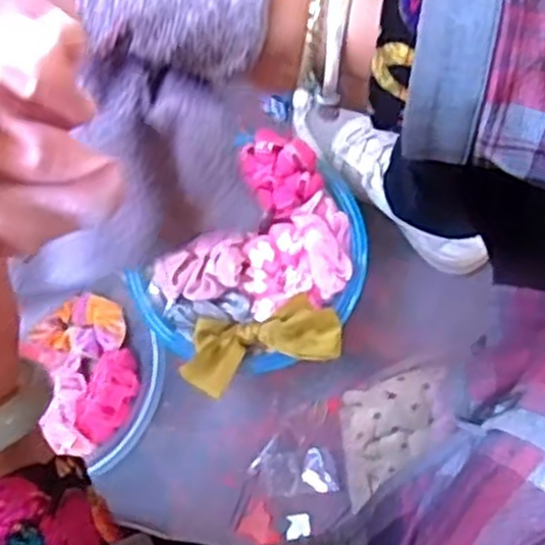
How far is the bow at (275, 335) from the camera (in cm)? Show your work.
Opposite edges: (181, 369), (339, 317)
Physical size ≈ 15.1 cm
Size in the image = √((339 − 181)² + (369 − 317)²) = 166 px
Focal length ≈ 780 px
Depth = focal length × physical size / size in the image = 780 × 15.1 / 166 = 71.0 cm
